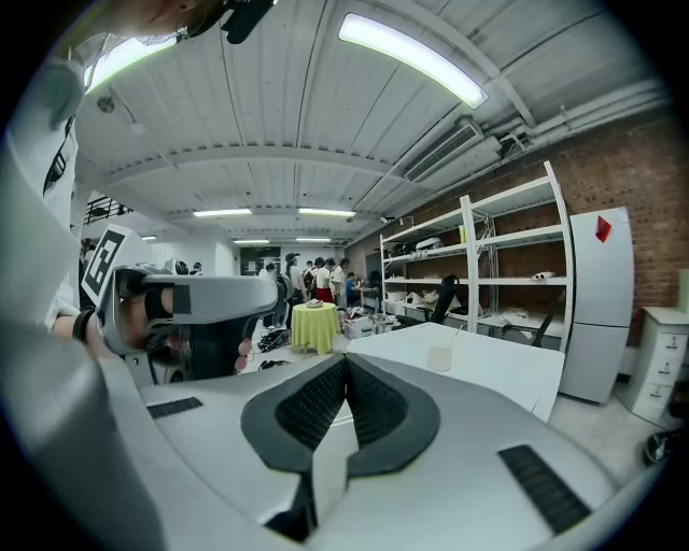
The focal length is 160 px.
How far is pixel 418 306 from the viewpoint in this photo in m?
2.409

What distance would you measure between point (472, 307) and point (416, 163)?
87.41 inches

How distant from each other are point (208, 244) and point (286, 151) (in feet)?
14.104

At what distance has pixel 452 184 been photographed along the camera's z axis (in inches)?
85.64

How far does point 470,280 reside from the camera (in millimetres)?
1567

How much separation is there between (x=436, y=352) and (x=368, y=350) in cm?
32.6

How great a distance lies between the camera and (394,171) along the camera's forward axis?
234.4 cm

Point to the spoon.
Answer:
(457, 334)

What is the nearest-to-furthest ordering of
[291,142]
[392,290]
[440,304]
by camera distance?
[440,304] → [291,142] → [392,290]

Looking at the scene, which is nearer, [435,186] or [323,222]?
[435,186]

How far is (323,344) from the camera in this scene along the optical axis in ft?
6.465

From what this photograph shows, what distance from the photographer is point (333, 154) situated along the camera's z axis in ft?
6.683

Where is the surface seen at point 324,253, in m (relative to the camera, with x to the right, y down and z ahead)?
(-0.857, -0.792, 6.353)

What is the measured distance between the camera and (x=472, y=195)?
2.010 metres

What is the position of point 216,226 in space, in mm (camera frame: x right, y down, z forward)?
(-4179, -1518, 4338)

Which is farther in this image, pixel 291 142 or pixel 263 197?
pixel 263 197

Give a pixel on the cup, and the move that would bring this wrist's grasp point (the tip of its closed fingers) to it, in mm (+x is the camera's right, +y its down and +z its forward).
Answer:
(439, 357), offset (326, 235, 367)

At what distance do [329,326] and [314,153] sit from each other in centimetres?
240.2

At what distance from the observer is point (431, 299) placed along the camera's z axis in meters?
2.170
